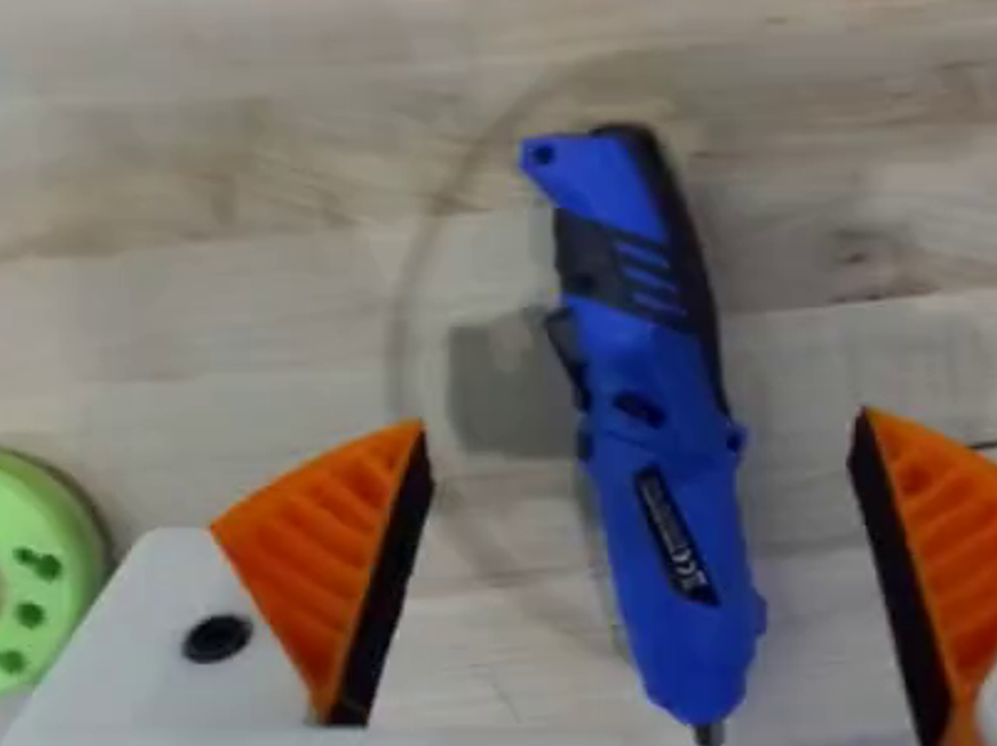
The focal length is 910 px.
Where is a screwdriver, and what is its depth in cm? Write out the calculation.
Pixel: (646, 442)
Edge pixels: (589, 135), (723, 720)
Size in the image = √((723 − 589)² + (720 − 135)²) = 600 px
Physical size ≈ 19.7 cm
Depth = focal length × physical size ÷ size in the image = 910 × 19.7 ÷ 600 = 29.9 cm
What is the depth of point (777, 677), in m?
0.347
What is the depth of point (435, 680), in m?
0.343
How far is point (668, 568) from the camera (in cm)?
29.1
